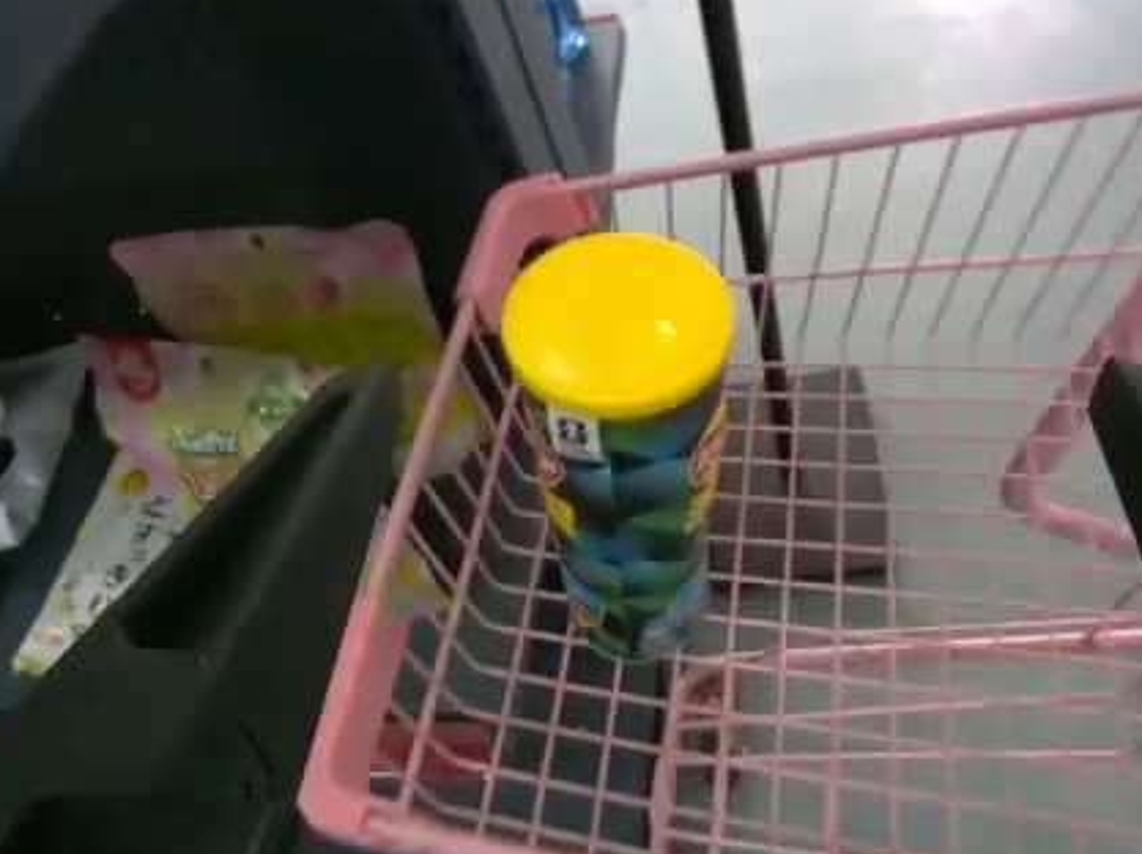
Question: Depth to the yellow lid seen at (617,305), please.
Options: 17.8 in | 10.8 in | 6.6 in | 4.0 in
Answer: 10.8 in

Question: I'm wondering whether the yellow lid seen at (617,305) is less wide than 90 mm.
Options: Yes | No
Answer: Yes

